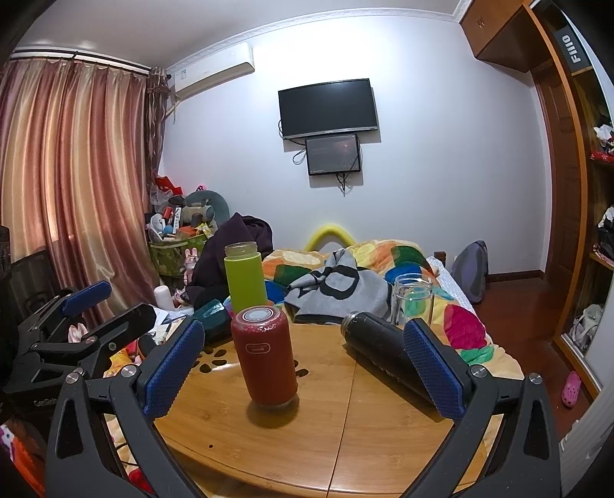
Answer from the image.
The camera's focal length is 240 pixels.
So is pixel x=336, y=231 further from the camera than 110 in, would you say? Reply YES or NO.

NO

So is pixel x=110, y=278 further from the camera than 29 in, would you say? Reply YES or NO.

YES

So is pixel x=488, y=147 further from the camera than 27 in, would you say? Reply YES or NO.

YES

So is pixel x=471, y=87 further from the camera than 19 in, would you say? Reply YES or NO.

YES

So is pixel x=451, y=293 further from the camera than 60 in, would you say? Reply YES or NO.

NO

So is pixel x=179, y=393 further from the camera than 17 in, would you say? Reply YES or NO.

NO

